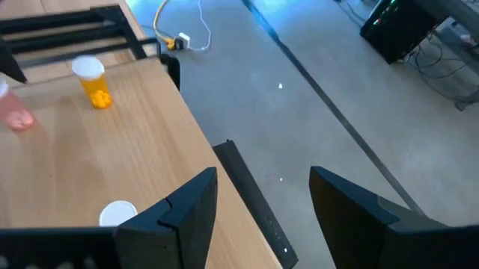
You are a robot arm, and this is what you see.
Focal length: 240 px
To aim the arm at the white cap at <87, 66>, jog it 165 mm to the left and 36 mm up.
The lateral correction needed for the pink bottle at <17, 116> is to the left.
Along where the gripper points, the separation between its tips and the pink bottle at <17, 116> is 135 mm.
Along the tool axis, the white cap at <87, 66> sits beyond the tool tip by 148 mm.
